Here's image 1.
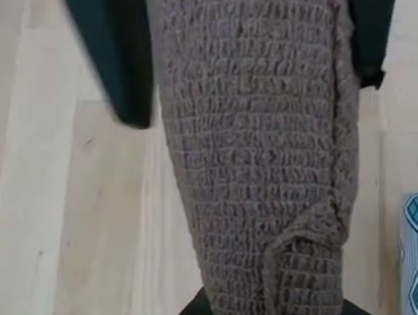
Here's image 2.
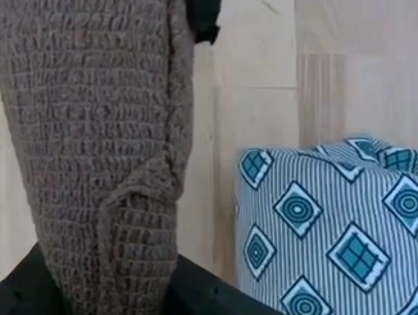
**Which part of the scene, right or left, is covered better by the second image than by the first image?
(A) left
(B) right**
(B) right

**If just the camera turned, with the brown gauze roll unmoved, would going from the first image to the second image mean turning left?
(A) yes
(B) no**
(B) no

